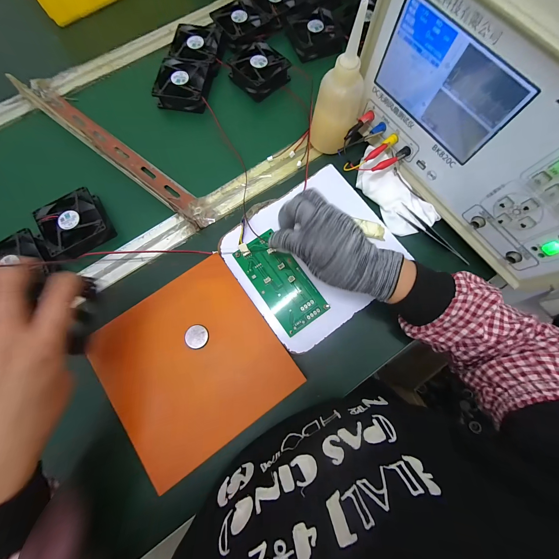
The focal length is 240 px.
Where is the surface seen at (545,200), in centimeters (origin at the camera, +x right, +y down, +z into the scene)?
(26.6, -7.9, 24.4)

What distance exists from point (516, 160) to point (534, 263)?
0.136 m

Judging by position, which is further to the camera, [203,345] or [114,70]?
[114,70]

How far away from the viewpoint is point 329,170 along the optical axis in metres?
0.362

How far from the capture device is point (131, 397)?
0.284 metres

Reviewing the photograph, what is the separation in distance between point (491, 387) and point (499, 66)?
0.308 metres

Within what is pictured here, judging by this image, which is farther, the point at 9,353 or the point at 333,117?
the point at 333,117

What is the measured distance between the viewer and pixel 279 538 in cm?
18.4

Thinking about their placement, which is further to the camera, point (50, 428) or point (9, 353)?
point (50, 428)

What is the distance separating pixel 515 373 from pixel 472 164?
0.943 feet

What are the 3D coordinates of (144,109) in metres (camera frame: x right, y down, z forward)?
(-0.227, -0.286, 0.409)

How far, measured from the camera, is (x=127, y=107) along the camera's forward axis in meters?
0.408

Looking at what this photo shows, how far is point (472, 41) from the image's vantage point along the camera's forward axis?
221 millimetres

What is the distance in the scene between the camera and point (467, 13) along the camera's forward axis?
0.213 m

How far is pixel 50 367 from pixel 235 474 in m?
0.208

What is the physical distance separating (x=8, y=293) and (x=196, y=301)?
0.528 feet

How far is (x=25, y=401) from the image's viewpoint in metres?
0.185

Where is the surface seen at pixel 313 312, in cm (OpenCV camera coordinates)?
(4.4, 4.3, 31.5)

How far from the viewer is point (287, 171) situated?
1.247 feet

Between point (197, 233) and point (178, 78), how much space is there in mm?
265

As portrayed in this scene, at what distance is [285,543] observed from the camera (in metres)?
0.182

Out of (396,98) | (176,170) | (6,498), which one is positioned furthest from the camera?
(176,170)

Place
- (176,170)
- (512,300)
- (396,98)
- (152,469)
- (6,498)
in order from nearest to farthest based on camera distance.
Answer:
(6,498) < (152,469) < (396,98) < (176,170) < (512,300)
